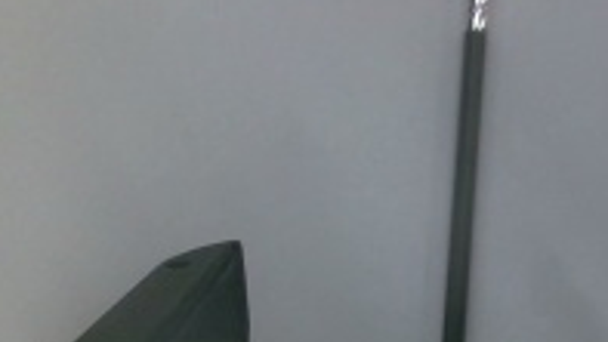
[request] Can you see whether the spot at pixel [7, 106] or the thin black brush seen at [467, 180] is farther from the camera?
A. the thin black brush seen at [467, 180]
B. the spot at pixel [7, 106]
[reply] B
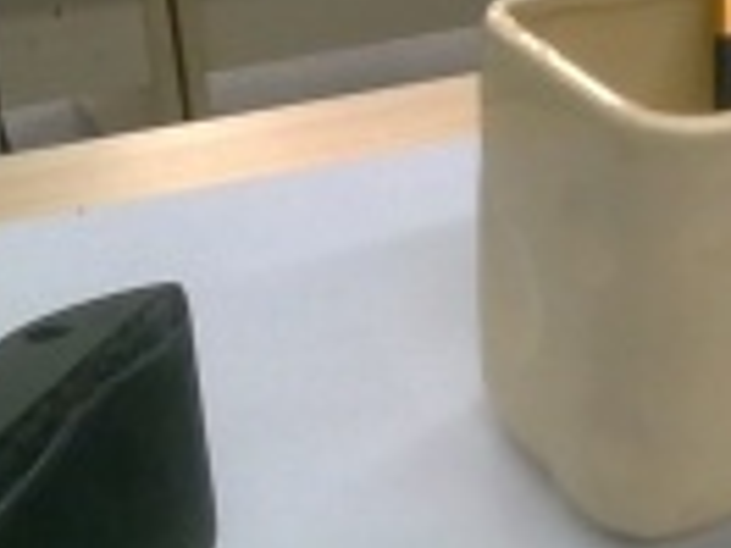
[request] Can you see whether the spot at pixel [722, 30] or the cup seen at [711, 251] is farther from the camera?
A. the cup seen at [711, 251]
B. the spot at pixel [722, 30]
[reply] B
